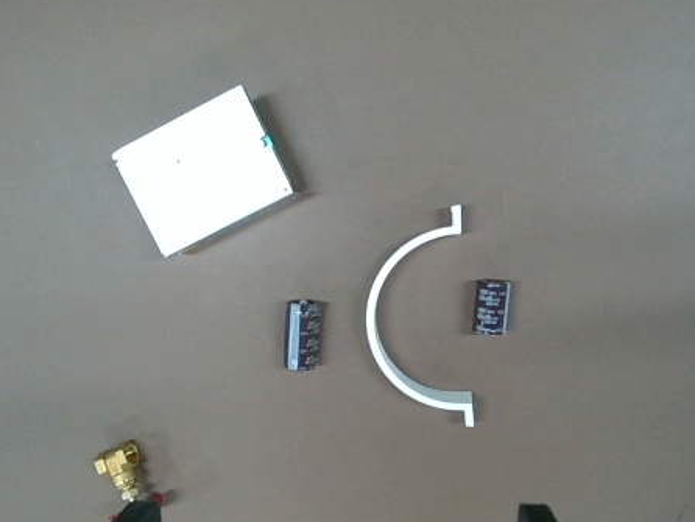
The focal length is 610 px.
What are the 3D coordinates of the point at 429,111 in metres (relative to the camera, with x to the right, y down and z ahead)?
(0.073, -0.131, 0.541)

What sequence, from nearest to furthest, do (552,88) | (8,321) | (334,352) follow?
(552,88)
(334,352)
(8,321)

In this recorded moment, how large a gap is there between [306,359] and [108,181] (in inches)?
9.82

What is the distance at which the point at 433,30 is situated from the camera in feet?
1.754

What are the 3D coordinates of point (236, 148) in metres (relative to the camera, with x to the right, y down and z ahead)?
(-0.094, -0.094, 0.526)

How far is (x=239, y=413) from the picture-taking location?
0.587m

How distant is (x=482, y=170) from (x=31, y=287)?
445 mm

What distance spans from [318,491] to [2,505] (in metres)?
0.337

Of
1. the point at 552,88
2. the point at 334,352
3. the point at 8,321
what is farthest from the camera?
the point at 8,321

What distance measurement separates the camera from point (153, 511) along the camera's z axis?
146 millimetres

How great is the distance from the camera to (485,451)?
56.1cm

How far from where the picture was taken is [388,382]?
566mm

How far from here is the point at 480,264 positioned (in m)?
0.547

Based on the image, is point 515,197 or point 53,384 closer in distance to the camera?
point 515,197

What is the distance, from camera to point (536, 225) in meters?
0.537

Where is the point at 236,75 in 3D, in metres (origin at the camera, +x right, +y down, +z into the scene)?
(-0.099, -0.165, 0.559)

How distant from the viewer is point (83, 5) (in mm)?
570

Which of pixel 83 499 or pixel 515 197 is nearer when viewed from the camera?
pixel 515 197

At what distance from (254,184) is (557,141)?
26.6 cm

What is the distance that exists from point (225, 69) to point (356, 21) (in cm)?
12.4

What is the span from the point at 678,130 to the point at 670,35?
0.079 metres

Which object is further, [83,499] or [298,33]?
[83,499]

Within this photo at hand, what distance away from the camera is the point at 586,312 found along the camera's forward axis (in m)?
0.538
